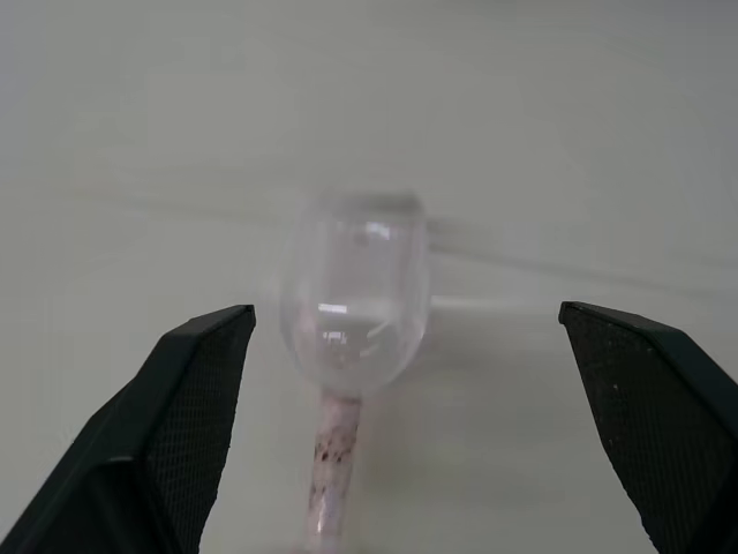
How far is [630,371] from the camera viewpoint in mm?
77

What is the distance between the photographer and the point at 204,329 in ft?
0.26

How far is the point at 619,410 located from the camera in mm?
79

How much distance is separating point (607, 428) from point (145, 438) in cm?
7.8

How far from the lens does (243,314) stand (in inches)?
3.79

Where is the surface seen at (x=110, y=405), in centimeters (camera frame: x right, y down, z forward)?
(-3.7, 1.9, 6.6)

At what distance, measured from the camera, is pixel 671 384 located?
2.61 inches

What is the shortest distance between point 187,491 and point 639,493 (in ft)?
0.23

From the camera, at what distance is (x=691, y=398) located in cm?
6.3

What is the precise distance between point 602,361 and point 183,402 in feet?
0.24

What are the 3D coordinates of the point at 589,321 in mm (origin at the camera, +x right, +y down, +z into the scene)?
(45, 9, 91)

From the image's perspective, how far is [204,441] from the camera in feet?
0.23

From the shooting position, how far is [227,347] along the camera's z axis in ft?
0.28

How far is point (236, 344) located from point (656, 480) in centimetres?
7.6

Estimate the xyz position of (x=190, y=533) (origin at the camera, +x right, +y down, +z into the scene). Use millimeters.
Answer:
(-26, 38, 67)

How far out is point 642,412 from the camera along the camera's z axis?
0.07 m
